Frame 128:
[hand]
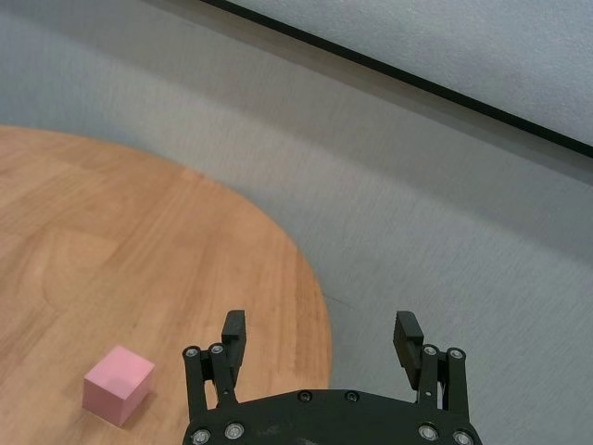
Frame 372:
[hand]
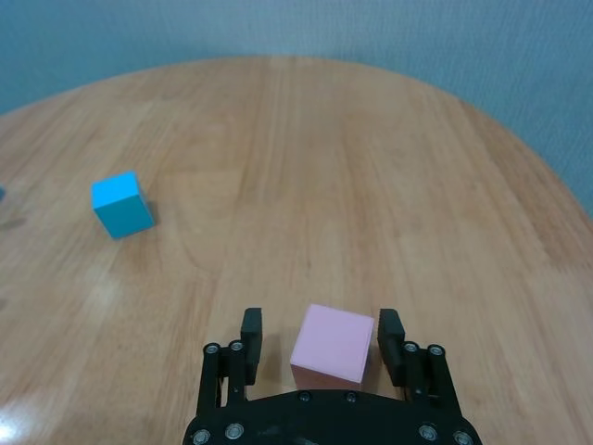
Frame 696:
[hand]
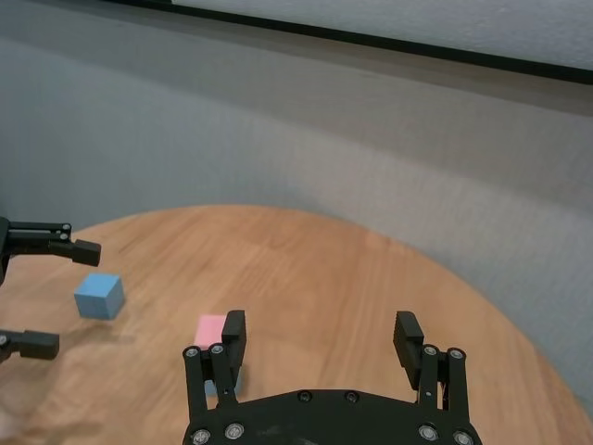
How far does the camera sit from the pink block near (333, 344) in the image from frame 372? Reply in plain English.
0.155 metres from the camera.
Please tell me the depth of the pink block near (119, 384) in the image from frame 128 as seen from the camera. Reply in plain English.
0.225 metres.
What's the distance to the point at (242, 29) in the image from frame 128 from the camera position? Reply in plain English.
Roughly 0.493 metres.
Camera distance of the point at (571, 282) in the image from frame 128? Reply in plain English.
Somewhere near 0.505 metres.
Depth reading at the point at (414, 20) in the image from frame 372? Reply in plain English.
0.394 metres.
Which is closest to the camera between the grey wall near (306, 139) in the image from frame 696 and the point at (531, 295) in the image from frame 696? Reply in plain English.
Going with the point at (531, 295) in the image from frame 696.
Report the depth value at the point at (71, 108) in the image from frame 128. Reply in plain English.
Depth: 0.609 metres.
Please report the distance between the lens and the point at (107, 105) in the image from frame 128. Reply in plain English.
0.590 metres from the camera.
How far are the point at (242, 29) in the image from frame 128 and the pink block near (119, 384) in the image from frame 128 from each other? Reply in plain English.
approx 0.453 metres
